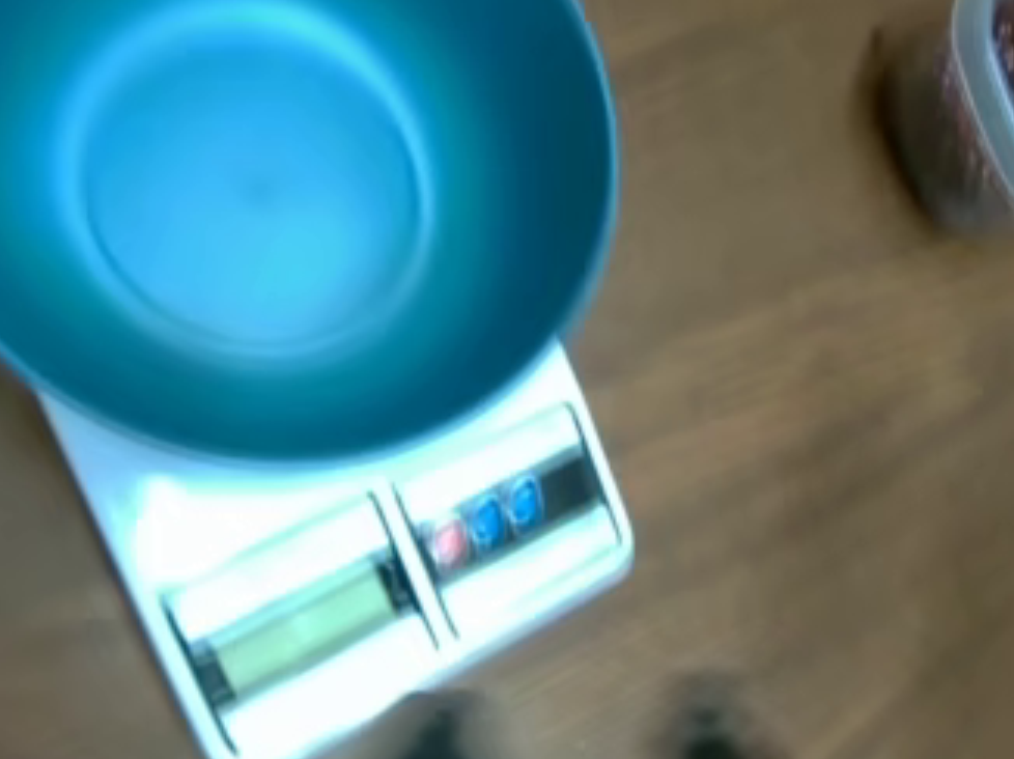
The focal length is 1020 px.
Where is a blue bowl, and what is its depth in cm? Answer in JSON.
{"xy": [244, 91], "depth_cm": 28.9}
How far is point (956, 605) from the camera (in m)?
0.432
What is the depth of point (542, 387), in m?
0.338
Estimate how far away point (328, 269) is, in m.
0.296
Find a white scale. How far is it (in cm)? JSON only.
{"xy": [331, 583], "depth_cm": 30.4}
